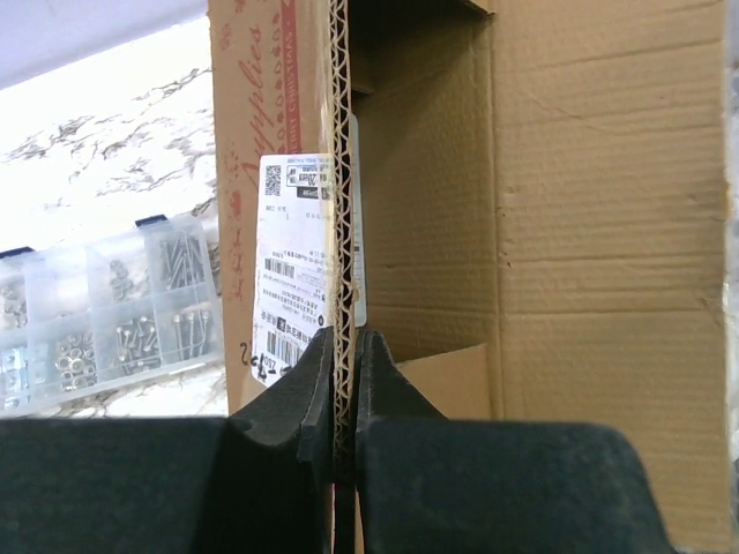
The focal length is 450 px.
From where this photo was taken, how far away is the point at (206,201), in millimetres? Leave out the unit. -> 462
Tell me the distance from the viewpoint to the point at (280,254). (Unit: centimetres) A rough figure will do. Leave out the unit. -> 16
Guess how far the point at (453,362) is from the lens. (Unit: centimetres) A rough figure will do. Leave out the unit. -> 26
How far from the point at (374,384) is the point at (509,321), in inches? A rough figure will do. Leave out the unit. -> 8
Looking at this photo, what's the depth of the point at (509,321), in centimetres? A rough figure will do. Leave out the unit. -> 28
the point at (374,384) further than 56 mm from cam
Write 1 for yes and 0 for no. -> 1
